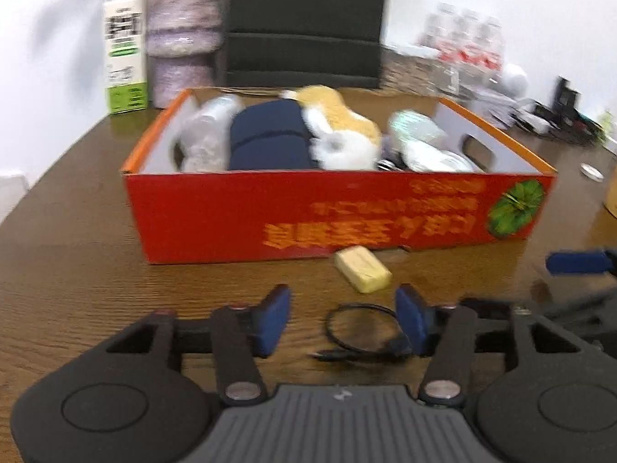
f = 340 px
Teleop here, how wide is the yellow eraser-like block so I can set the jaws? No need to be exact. 1 in
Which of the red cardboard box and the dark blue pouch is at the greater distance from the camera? the dark blue pouch
